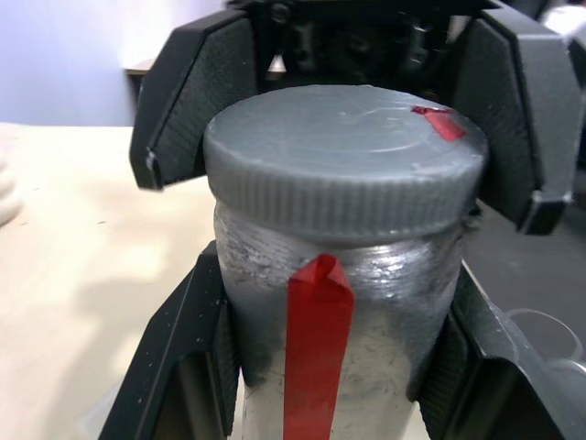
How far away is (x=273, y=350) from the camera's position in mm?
63

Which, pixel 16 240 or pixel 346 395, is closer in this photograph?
pixel 346 395

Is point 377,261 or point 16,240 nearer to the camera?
point 377,261

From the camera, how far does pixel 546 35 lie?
6.3cm

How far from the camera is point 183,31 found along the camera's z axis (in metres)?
0.068

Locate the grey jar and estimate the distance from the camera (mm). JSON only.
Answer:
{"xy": [384, 311], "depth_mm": 56}

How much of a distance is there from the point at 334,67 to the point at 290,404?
0.095 m

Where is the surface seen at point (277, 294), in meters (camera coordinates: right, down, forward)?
(-0.003, 0.012, 0.058)

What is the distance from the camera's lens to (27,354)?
0.840 feet

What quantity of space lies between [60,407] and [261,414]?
0.220 metres

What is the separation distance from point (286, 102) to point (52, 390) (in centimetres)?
26.4

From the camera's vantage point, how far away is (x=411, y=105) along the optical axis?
0.069 metres

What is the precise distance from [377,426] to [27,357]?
11.14 inches

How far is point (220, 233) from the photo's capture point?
0.206 feet

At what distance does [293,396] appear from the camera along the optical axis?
65 mm

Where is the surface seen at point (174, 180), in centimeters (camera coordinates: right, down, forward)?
(-2.0, -0.7, 6.2)

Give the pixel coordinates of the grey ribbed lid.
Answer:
[342, 157]

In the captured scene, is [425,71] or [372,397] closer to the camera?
[372,397]

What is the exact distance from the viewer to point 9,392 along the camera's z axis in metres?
0.231
